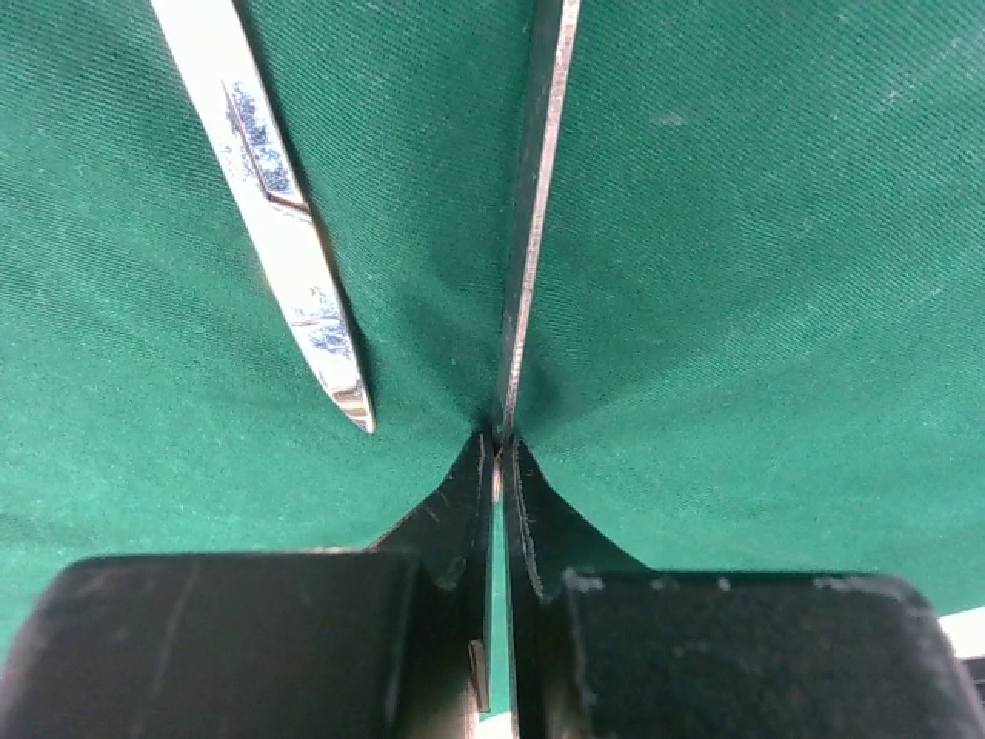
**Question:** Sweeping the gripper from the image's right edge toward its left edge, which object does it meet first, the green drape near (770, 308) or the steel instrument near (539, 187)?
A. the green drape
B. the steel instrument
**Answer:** A

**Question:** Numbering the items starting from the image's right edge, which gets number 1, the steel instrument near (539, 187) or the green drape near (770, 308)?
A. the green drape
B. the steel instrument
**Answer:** A

